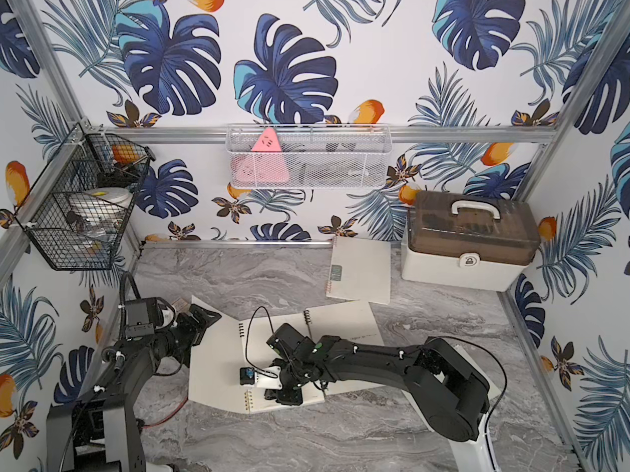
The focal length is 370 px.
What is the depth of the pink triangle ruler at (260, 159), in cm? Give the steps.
Actual size: about 11.3 cm
Endpoints: (260, 135), (260, 183)
Size in pixels = 183 - 135 = 48 px
Distance from the camera = focal length * actual size / size in pixels = 370 * 11.3 / 48 = 87.1 cm
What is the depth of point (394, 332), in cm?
103.1
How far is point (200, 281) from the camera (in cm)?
114.3
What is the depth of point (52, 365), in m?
0.852
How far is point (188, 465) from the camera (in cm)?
81.8
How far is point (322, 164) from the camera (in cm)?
96.6
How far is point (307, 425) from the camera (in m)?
0.872
